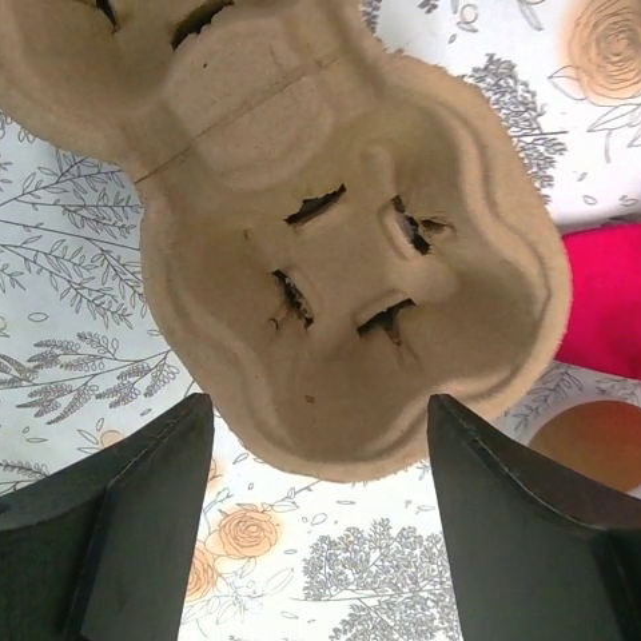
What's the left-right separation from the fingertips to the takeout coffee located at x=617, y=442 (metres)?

0.103 m to the right

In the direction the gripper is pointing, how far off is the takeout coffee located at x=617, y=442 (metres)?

About 0.016 m

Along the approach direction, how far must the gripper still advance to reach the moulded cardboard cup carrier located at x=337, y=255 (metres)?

About 0.060 m

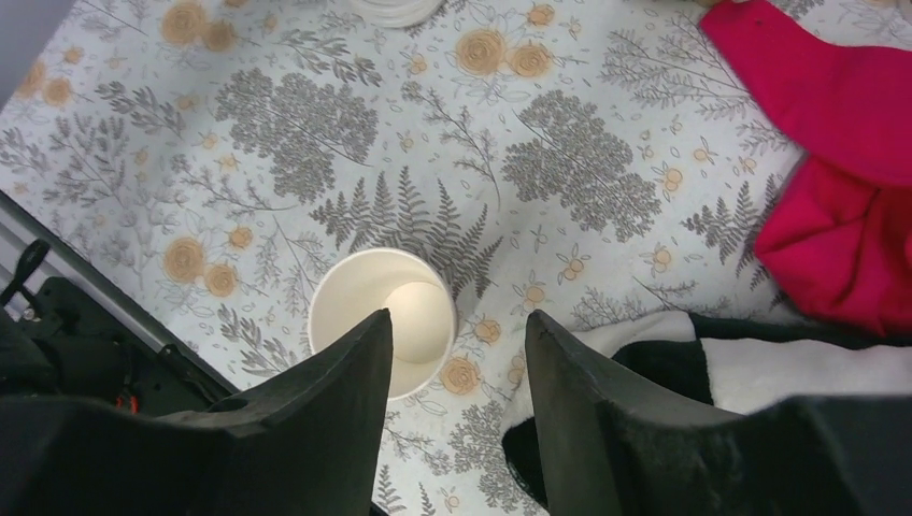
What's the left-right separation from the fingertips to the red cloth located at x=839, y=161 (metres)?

0.245 m to the right

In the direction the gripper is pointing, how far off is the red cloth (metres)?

About 0.159 m

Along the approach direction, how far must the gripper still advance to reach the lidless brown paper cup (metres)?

About 0.111 m

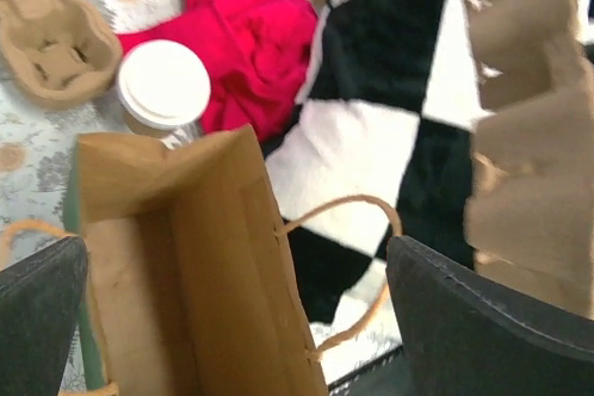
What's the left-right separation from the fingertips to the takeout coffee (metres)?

0.078 m to the left

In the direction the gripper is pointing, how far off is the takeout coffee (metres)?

About 0.308 m

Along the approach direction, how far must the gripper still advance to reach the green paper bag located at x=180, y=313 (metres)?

About 0.149 m

